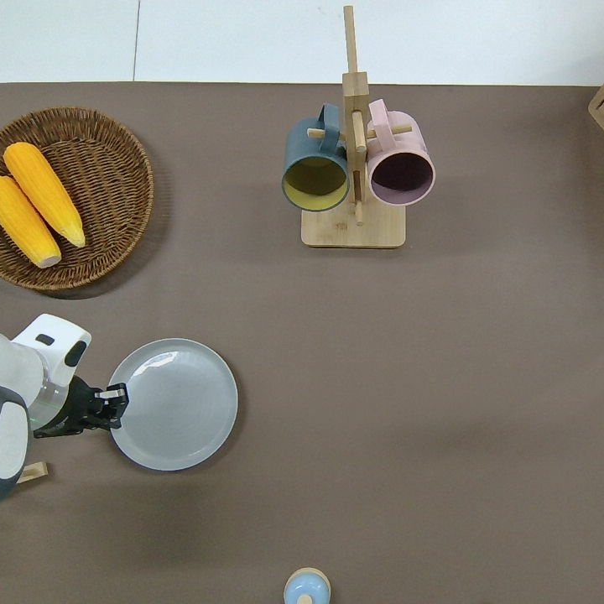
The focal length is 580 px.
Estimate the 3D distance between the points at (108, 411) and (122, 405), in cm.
3.8
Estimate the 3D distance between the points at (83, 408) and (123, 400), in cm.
5.5
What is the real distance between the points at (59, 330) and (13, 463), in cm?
17.1
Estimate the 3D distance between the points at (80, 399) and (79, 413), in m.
0.016
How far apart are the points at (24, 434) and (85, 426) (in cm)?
21.1
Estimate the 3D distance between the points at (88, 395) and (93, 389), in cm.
1.8
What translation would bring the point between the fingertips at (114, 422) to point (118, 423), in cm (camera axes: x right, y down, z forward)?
1.0, -0.1, -0.9
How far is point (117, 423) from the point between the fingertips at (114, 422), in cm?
1.4
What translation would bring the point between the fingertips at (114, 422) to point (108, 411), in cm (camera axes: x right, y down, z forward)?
1.4, -2.5, -4.9
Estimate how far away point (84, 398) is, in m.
0.693
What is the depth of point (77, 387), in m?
0.685
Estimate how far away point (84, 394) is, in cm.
69.5
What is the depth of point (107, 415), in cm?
78.0
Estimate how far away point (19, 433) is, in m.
0.544
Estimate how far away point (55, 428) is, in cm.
67.5
